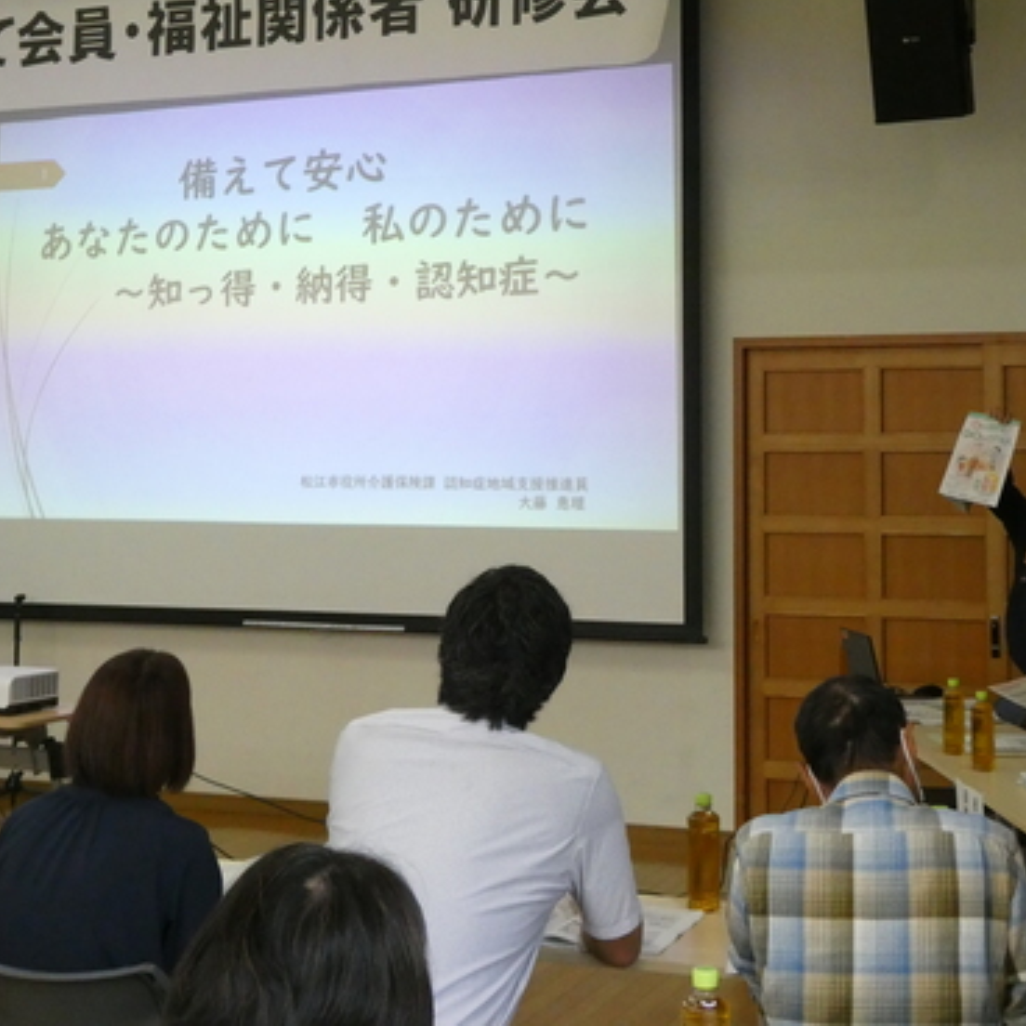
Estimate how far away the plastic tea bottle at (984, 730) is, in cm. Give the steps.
Edge pixels: (982, 688), (983, 771)
True span ≈ 22.7 cm
Span in pixels = √((983 − 982)² + (771 − 688)²) = 83 px
Focal length ≈ 1900 px
Depth = focal length × true span / span in pixels = 1900 × 22.7 / 83 = 519.6 cm
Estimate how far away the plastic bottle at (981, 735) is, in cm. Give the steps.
Edge pixels: (983, 689), (982, 772)
True span ≈ 22.8 cm
Span in pixels = √((983 − 982)² + (772 − 689)²) = 83 px
Depth = focal length × true span / span in pixels = 1900 × 22.8 / 83 = 521.9 cm
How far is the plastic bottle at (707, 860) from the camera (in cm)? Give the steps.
Edge pixels: (703, 793), (706, 912)
True span ≈ 22.7 cm
Span in pixels = √((706 − 703)² + (912 − 793)²) = 119 px
Depth = focal length × true span / span in pixels = 1900 × 22.7 / 119 = 362.4 cm
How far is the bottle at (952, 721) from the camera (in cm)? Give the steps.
Edge pixels: (954, 677), (953, 755)
True span ≈ 22.8 cm
Span in pixels = √((954 − 953)² + (755 − 677)²) = 78 px
Depth = focal length × true span / span in pixels = 1900 × 22.8 / 78 = 555.4 cm
